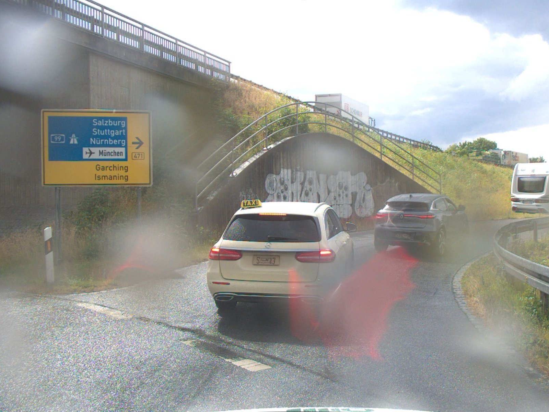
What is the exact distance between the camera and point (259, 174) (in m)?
19.6

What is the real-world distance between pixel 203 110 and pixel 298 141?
4.99m

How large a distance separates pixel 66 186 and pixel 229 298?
10.5 meters

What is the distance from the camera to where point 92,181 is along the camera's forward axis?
13.8 metres

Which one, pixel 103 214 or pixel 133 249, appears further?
pixel 103 214

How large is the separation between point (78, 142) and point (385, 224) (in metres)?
7.88

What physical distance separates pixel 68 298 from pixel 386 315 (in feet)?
17.2

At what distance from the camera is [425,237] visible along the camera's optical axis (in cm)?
1355

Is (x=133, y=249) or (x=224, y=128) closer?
(x=133, y=249)

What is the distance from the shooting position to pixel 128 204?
17735mm

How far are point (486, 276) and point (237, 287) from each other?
17.0 feet

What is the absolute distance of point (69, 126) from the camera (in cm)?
1371

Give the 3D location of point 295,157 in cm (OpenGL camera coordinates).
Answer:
(82, 177, -2132)

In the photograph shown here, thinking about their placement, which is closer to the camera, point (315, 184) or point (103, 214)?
point (103, 214)

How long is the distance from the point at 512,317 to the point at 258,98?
66.8 ft

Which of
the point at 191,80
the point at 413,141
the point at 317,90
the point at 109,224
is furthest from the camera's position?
the point at 413,141

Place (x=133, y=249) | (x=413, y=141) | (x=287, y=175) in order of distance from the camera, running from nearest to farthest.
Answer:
(x=133, y=249) < (x=287, y=175) < (x=413, y=141)

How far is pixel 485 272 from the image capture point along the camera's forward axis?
1013cm

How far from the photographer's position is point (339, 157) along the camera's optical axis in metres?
23.4

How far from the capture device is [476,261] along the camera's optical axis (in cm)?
1280

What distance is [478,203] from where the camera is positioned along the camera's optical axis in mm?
35460

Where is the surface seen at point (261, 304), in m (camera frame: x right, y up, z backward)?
(-0.15, -1.14, -6.81)

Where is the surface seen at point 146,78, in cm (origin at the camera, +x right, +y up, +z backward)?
(-492, 468, -2157)
